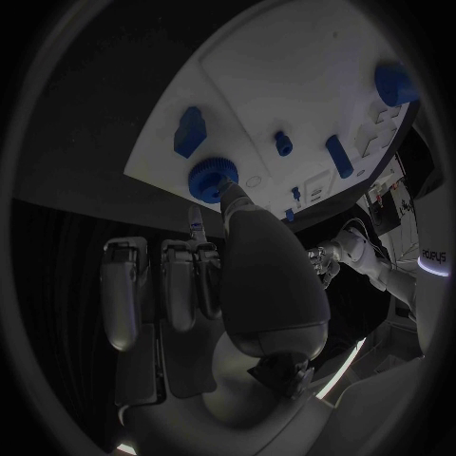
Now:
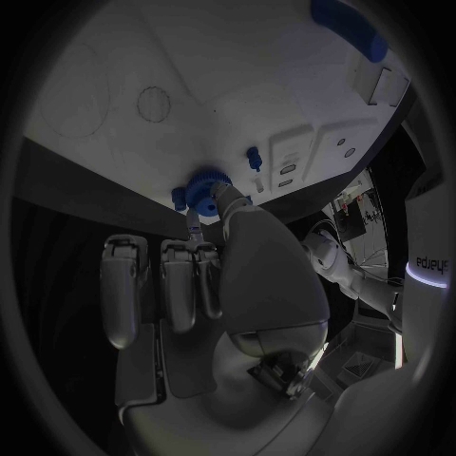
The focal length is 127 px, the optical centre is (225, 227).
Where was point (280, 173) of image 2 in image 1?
[311, 195]
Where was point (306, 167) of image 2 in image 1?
[329, 188]
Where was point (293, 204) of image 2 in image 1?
[324, 207]
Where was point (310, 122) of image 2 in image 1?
[327, 168]
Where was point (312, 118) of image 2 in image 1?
[328, 167]
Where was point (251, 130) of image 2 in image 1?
[294, 181]
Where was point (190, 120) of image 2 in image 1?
[266, 184]
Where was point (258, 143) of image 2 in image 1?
[298, 185]
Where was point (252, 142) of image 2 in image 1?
[294, 185]
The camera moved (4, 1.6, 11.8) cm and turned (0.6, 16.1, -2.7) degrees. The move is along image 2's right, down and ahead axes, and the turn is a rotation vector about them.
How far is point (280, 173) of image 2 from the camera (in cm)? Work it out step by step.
Match in image 1: (311, 195)
Lens distortion: too large to triangulate
Depth by eye ≈ 16.7 cm
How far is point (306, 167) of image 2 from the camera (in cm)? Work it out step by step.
Match in image 1: (329, 188)
Lens distortion: too large to triangulate
Depth by eye ≈ 16.8 cm
